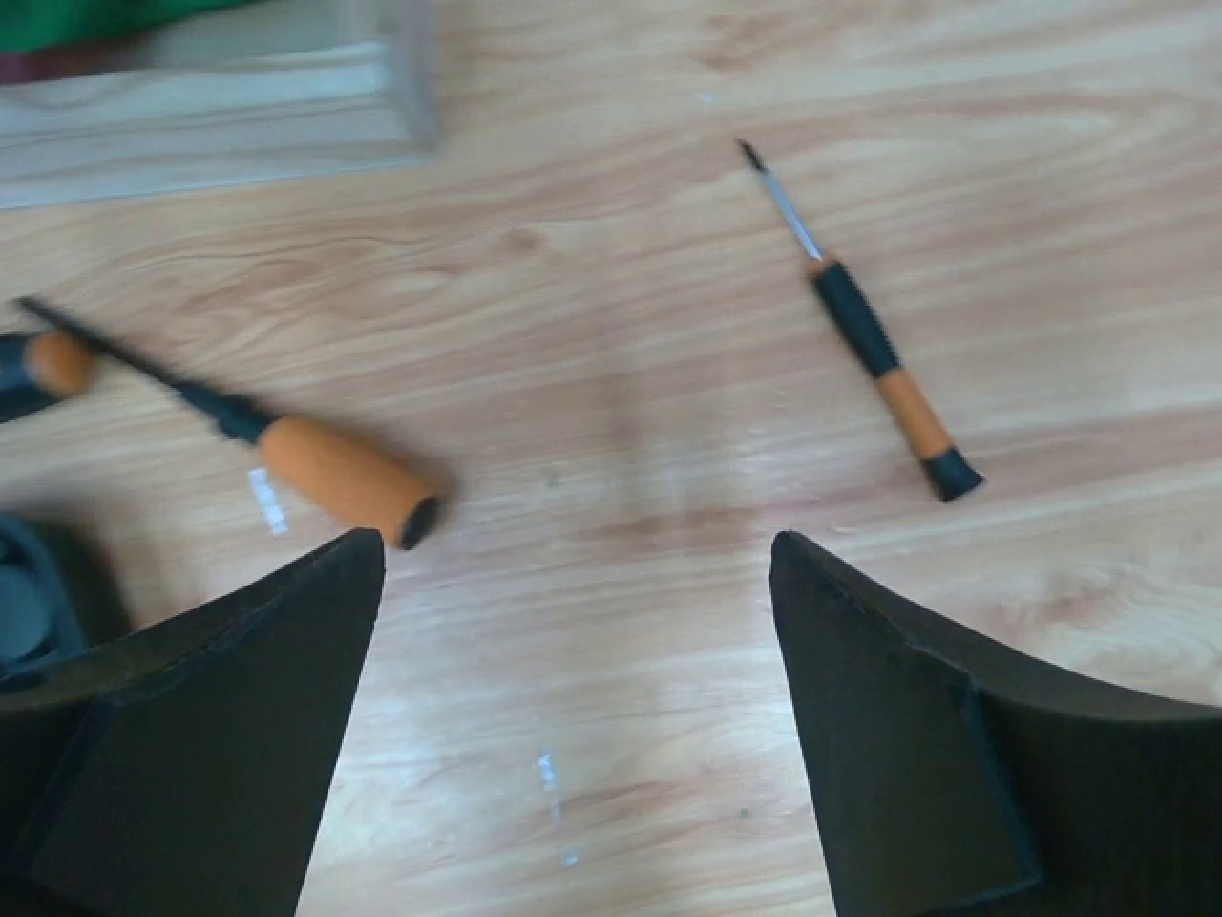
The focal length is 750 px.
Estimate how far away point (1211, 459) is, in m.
0.255
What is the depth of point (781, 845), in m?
0.260
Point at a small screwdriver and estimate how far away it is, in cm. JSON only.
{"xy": [930, 444], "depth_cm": 25.1}
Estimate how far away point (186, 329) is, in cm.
28.0
